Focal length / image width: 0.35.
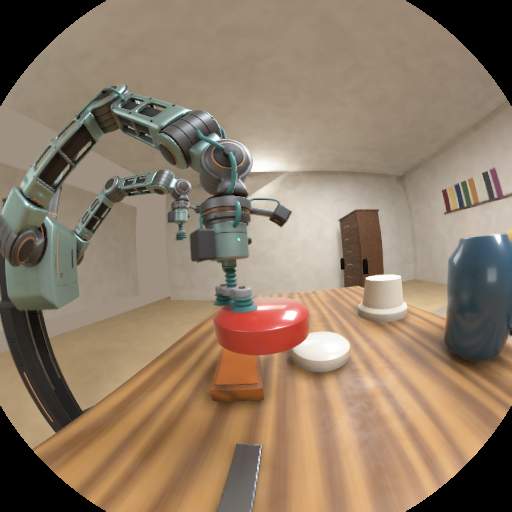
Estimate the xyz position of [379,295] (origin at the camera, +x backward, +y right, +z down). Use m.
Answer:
(-0.432, 0.366, 0.117)

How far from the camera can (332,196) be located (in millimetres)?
4095

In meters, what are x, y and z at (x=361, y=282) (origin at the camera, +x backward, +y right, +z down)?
(-2.846, 1.925, 0.483)

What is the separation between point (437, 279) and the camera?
2.810 meters

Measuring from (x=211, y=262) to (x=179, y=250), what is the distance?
1.002 meters

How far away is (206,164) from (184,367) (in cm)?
37.1

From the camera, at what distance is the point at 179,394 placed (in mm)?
214

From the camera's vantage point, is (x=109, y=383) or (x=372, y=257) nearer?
(x=109, y=383)

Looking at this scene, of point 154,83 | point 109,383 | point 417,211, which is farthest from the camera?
point 417,211

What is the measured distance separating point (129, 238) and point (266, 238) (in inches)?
183.62

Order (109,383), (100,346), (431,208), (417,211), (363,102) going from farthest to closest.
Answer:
1. (417,211)
2. (431,208)
3. (363,102)
4. (100,346)
5. (109,383)

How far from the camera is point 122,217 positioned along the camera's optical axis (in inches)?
184.61

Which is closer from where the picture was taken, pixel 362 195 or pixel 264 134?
pixel 264 134

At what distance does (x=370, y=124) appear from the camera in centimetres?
205.3

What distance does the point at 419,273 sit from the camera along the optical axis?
11.698 ft

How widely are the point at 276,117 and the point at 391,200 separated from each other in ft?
12.981

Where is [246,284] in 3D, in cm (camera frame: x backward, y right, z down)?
(-433.1, -23.3, 69.8)

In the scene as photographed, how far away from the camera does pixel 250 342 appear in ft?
0.519

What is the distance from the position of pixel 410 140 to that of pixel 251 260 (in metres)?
4.675

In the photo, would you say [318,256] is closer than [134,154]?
No

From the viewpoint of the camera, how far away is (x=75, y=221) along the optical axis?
282.9cm

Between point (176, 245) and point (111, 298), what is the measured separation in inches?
106.33

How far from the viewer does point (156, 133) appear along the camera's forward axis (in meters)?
0.185
